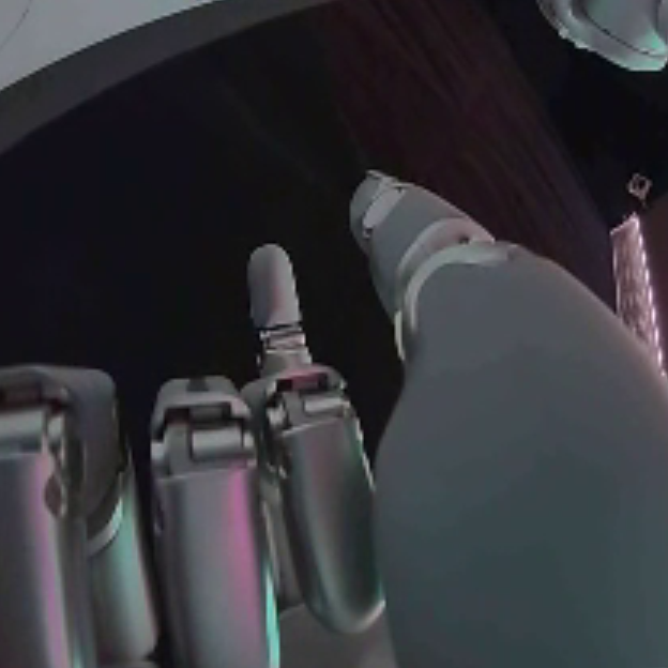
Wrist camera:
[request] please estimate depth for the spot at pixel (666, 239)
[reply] 77.6 in
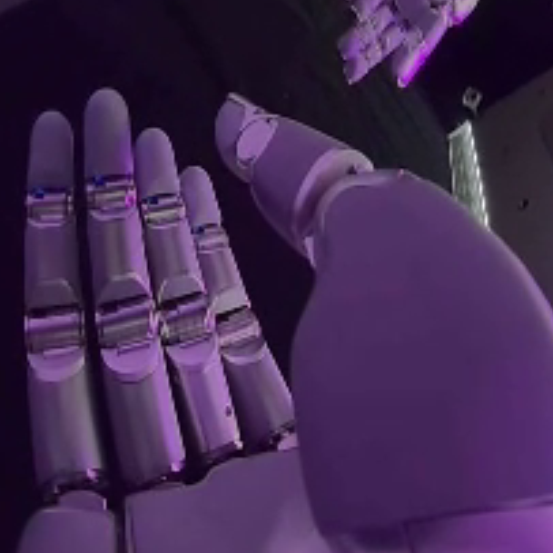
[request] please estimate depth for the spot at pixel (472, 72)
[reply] 92.1 in
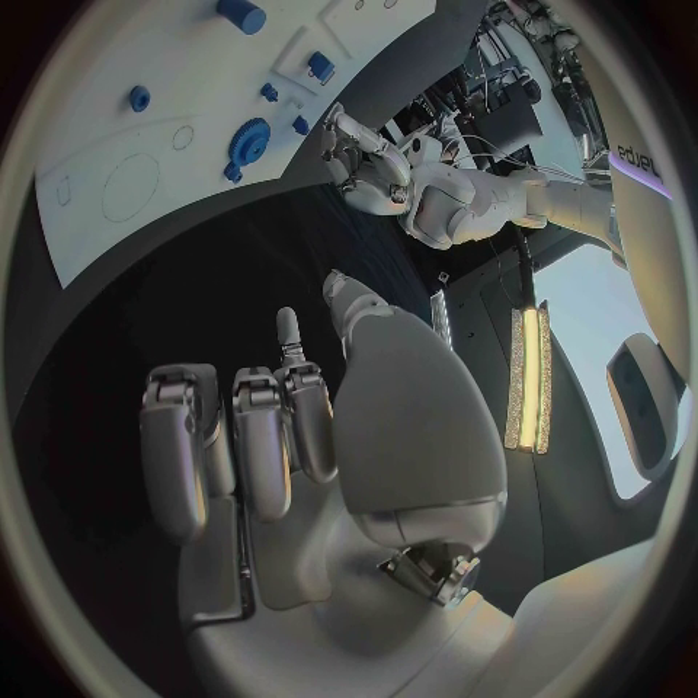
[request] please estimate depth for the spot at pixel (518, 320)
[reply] 18.0 in
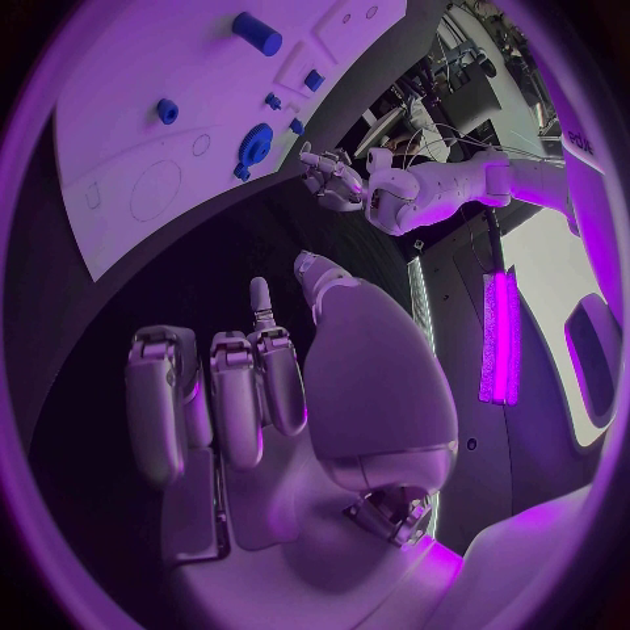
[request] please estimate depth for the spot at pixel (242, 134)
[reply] 6.9 in
